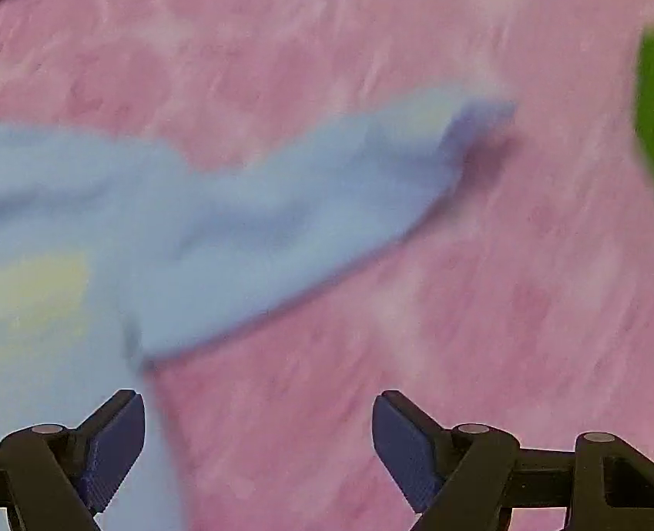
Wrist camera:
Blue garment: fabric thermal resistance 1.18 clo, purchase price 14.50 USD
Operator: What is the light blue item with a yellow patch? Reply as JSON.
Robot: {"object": "long-sleeved garment"}
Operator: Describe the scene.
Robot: A light blue long-sleeved garment with a yellow patch lies on a mottled pink surface, one sleeve stretched out. Two black gripper fingers reach in from the bottom, and part of something green shows at the right edge.
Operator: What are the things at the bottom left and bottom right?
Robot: Black gripper fingers
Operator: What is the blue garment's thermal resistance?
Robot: 1.18 clo
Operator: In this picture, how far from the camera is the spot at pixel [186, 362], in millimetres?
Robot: In this image, the depth of the spot at pixel [186, 362] is roughly 403 millimetres.
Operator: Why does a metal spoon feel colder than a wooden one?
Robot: Metal conducts heat away from your hand faster than wood does.
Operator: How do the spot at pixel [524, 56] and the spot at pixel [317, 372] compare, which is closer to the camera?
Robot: For the spot at pixel [524, 56] versus the spot at pixel [317, 372], closer to the camera is the spot at pixel [317, 372].
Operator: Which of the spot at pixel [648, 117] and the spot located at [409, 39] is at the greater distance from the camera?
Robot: Given the spot at pixel [648, 117] and the spot located at [409, 39], the farther one from the lens is the spot located at [409, 39].
